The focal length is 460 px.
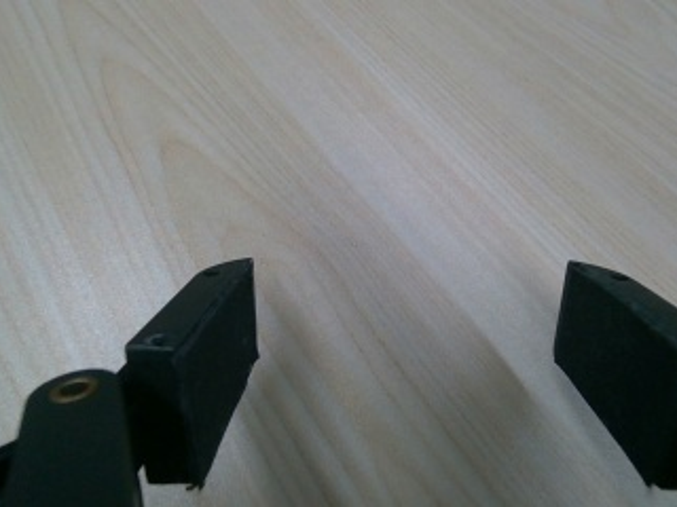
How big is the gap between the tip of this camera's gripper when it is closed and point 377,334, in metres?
0.013

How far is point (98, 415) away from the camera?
5.7cm

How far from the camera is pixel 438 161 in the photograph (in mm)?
139

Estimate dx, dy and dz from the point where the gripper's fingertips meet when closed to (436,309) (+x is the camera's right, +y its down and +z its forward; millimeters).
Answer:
(11, 6, 7)

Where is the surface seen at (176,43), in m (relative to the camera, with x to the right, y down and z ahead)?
(-0.055, -0.072, 0.159)

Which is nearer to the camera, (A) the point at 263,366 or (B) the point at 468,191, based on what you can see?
(A) the point at 263,366

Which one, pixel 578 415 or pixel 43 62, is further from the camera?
pixel 43 62

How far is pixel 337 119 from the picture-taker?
0.146m

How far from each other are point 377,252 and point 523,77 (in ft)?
0.285

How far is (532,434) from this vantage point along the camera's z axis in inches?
4.13

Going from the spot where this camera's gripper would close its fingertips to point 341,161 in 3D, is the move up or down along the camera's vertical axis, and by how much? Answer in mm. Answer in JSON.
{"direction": "up", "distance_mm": 36}

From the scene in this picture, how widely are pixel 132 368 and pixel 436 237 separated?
8.7 centimetres

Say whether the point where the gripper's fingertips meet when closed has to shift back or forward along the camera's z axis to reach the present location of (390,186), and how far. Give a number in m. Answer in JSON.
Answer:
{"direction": "forward", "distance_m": 0.023}

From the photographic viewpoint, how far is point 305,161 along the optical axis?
0.138 metres

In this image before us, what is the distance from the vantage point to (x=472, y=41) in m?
0.164

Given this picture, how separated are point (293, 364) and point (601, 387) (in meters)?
0.066

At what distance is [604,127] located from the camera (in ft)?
0.482

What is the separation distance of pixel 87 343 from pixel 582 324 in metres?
0.111

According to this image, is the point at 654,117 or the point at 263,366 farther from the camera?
the point at 654,117

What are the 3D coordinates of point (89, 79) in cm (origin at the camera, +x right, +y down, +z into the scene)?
(-8.0, -5.6, 15.0)

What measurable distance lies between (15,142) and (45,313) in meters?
0.057

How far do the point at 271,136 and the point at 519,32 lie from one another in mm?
102

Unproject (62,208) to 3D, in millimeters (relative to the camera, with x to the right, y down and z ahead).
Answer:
(-76, -13, 129)

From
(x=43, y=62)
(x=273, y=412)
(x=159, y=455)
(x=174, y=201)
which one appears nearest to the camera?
(x=159, y=455)

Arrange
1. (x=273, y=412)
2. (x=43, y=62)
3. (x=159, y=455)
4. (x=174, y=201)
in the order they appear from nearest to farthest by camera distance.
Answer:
(x=159, y=455)
(x=273, y=412)
(x=174, y=201)
(x=43, y=62)

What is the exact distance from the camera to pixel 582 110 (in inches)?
5.90

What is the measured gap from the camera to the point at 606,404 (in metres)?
0.080
